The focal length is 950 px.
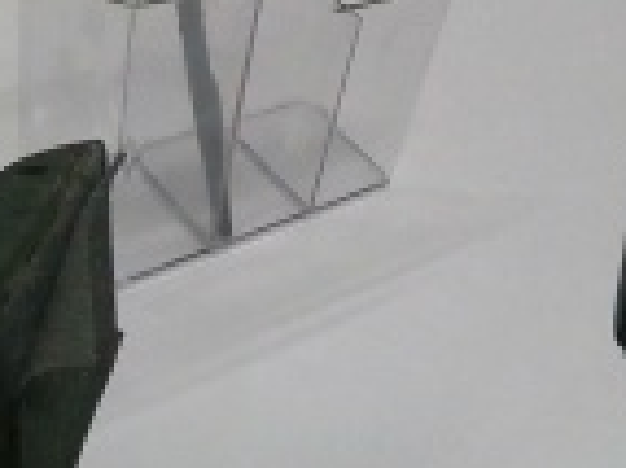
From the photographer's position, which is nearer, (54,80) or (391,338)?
(54,80)

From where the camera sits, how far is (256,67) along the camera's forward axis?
26.5 cm

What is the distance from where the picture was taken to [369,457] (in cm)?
26.6

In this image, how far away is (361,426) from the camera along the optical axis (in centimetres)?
27.4

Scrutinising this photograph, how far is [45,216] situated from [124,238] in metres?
0.199

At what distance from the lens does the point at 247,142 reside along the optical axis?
0.285 meters

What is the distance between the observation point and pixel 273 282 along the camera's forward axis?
0.309 m

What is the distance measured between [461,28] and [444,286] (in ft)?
0.618

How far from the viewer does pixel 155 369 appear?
0.894ft

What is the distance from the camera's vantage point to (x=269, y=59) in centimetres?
26.7

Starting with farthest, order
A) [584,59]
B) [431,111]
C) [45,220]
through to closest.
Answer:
[584,59]
[431,111]
[45,220]

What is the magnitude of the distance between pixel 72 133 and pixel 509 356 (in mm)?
152

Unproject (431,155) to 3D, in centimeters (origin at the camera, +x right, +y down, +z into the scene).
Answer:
(4.7, -3.2, 38.1)

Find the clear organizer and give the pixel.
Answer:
(234,76)

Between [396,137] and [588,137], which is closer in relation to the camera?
[396,137]

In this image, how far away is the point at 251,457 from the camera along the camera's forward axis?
0.257 metres

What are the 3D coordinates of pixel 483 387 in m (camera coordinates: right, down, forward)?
(0.051, 0.046, 0.294)

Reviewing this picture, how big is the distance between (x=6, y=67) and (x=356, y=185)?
0.481 feet
